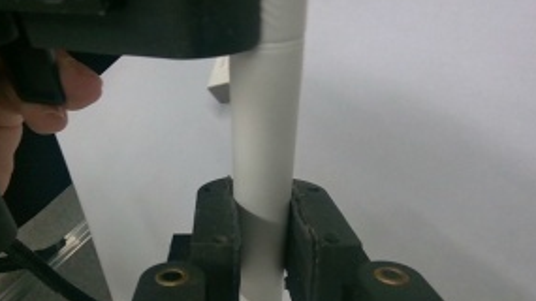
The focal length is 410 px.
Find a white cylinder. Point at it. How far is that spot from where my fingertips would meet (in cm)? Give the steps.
Where the fingertips would meet: pixel (255, 220), depth: about 11.2 cm
White cylinder: pixel (264, 68), depth: about 6.8 cm
Forward = object depth - fingertip depth = 6.8 - 11.2 = -4.4 cm
Right of the fingertips: about -0.2 cm
Down from the fingertips: about -2.8 cm
Total distance = sqrt(forward^2 + right^2 + down^2) = sqrt((-4.4)^2 + (-0.2)^2 + (-2.8)^2) = 5.2 cm
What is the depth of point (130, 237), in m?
0.252
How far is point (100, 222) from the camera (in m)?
0.276
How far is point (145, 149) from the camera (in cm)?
29.2
